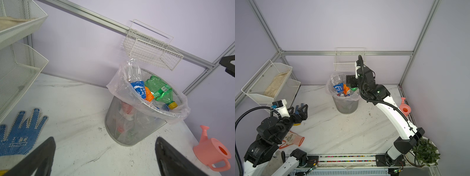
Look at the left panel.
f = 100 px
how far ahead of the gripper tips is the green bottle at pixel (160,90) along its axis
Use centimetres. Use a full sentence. Ignoring sideways offset, the green bottle at pixel (160,90) is ahead of the fingertips along the tool axis by 31.6 centimetres.
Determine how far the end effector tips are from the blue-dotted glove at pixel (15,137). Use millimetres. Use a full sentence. The gap from the gripper tips to the blue-dotted glove at pixel (15,137) is around 442 millimetres.
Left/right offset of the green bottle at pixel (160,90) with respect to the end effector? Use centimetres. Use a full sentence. The lateral move that lines the hand up with the green bottle at pixel (160,90) is 23.9 centimetres right.
